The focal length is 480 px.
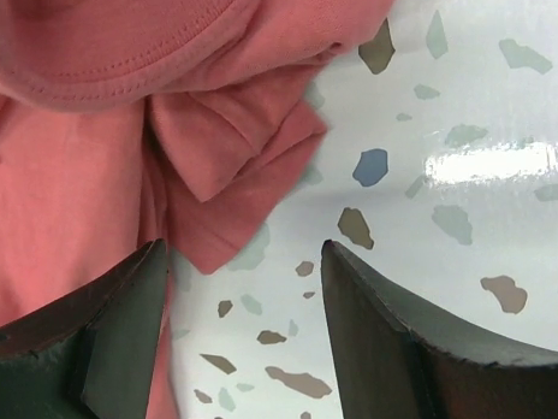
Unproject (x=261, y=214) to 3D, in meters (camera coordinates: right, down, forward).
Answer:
(-0.007, 0.002, 0.196)

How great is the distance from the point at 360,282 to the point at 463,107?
0.094 metres

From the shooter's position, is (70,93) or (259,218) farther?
(259,218)

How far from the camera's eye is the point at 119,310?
0.306 feet

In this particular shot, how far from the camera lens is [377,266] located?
0.647ft

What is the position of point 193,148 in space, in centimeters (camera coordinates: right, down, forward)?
(-3.1, -2.2, 16.6)

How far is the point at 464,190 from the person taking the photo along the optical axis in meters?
0.180

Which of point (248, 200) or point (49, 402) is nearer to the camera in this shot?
point (49, 402)

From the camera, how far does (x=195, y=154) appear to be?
16.8 centimetres

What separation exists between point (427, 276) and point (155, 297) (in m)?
0.114

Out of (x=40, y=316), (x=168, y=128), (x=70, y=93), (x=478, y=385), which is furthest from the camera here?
(x=168, y=128)

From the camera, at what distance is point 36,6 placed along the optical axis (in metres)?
0.110

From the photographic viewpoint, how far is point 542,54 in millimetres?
160

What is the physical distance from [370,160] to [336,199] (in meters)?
0.021

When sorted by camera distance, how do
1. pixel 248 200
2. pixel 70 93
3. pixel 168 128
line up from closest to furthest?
pixel 70 93 → pixel 168 128 → pixel 248 200

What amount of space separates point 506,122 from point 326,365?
0.415 ft

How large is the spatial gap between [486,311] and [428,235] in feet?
0.130

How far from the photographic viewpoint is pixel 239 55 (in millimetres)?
138

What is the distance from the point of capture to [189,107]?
0.161 meters

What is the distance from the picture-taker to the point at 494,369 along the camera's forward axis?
1.88 inches

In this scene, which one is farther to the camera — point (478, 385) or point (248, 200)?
point (248, 200)

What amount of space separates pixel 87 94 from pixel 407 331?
93 millimetres

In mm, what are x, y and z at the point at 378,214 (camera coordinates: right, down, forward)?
(39, 2, 190)
